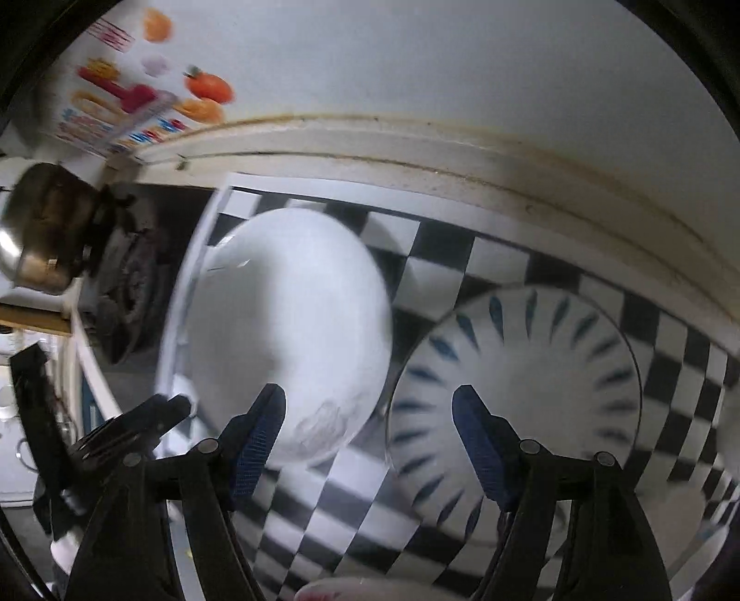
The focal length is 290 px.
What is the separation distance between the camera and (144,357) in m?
0.28

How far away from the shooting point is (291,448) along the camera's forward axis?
0.657 feet

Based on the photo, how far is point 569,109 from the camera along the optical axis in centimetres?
8.5

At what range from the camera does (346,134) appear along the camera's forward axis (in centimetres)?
19.1

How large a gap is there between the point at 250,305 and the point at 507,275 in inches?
8.38

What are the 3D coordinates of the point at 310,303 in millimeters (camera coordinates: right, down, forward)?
(-46, -8, 224)

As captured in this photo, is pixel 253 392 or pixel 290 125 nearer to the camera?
pixel 290 125

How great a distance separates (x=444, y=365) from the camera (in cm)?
18.3

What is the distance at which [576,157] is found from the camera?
117 millimetres

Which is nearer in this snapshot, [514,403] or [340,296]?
[514,403]

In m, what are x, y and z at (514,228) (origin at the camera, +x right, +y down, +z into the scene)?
(0.104, -0.060, 0.177)

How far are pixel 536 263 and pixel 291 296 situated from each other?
0.19 meters

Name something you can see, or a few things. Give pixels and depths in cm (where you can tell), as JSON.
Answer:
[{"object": "metal kettle", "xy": [42, 231]}, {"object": "white wall ledge", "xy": [416, 153], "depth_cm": 18.4}]

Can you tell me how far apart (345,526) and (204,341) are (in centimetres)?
21.5

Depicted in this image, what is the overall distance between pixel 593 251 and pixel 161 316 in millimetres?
427

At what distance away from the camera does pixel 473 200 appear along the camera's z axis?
19.0 centimetres

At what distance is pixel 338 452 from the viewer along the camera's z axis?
20.1 cm

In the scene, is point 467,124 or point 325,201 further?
point 325,201
